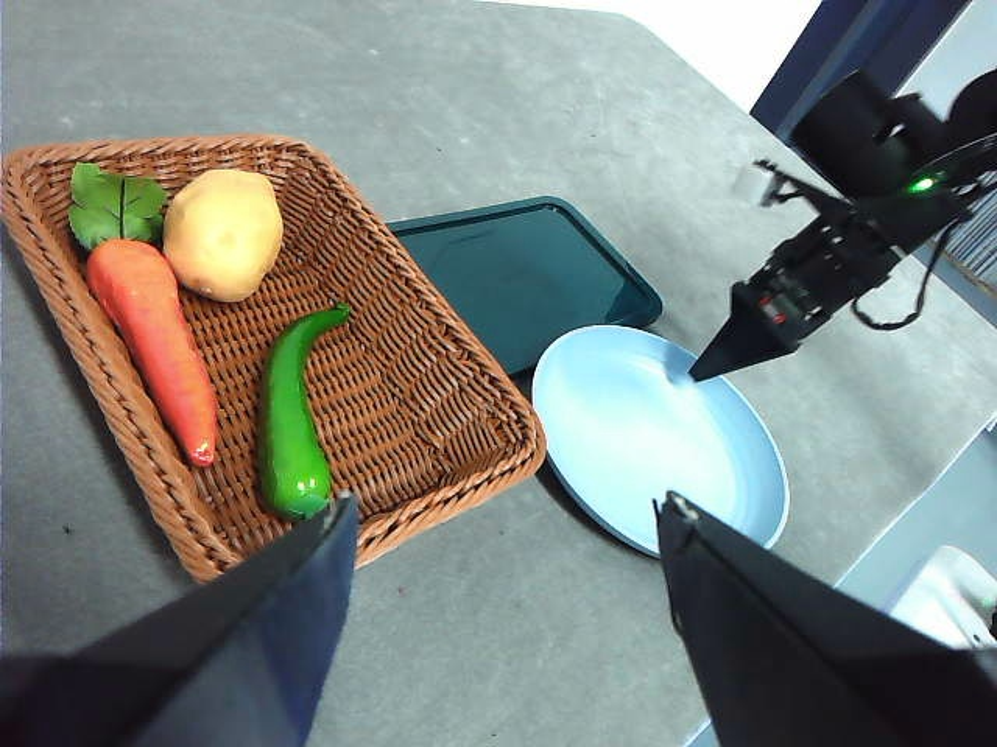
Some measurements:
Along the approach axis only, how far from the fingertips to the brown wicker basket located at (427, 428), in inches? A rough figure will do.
11
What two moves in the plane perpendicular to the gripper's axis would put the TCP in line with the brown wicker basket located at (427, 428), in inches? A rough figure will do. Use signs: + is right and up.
[-2, -4]
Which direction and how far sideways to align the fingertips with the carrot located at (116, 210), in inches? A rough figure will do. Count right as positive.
-8
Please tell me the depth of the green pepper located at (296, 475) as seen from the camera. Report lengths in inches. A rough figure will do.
13
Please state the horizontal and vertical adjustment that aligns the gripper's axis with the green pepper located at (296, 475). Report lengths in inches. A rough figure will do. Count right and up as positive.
[-4, -4]
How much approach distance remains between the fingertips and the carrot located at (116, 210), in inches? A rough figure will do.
11
